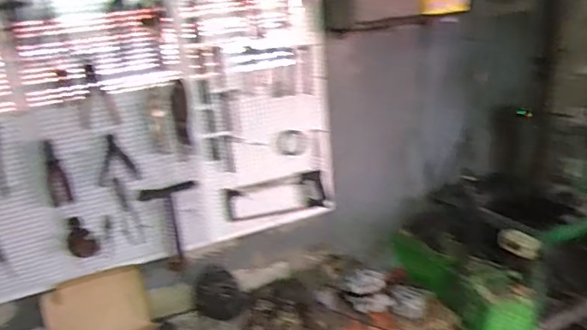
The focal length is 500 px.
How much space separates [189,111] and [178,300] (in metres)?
0.668

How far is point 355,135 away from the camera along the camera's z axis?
2.029 meters

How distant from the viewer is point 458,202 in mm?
2120

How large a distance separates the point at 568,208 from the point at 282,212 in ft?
3.624

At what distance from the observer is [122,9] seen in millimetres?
1502

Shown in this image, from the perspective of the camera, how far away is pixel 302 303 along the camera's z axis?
1.740 metres

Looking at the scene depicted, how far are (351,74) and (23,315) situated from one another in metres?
1.399

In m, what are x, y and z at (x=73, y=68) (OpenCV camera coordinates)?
(-0.641, -0.279, 1.457)

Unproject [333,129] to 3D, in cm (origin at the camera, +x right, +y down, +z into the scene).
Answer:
(15.6, -13.8, 200.9)

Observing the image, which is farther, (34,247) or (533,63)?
(533,63)

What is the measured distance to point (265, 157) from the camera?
1.782 m

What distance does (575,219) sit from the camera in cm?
195.1

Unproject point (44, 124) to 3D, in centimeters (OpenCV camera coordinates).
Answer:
(-71.6, -11.4, 143.0)

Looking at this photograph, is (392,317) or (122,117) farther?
(392,317)

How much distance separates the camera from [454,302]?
2086 mm

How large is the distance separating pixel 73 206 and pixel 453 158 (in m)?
1.569

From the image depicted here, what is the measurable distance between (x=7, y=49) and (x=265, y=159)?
0.850 m

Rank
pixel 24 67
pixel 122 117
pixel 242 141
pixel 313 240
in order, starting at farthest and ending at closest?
pixel 313 240 > pixel 242 141 > pixel 122 117 > pixel 24 67

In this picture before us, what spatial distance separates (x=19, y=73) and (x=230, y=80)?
24.48 inches

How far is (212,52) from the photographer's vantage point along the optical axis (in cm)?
162.5

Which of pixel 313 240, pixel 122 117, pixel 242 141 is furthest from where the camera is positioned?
pixel 313 240

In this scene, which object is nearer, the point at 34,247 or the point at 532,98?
the point at 34,247

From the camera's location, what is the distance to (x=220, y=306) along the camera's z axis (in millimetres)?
1638
